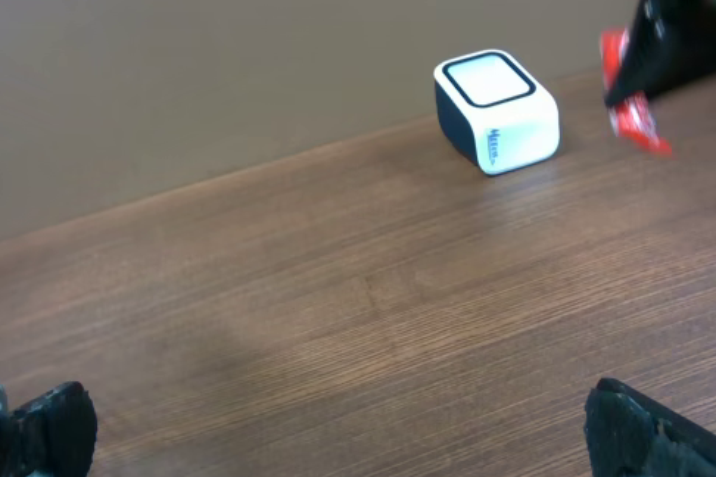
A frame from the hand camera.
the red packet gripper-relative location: right 19 cm / up 1 cm / forward 25 cm
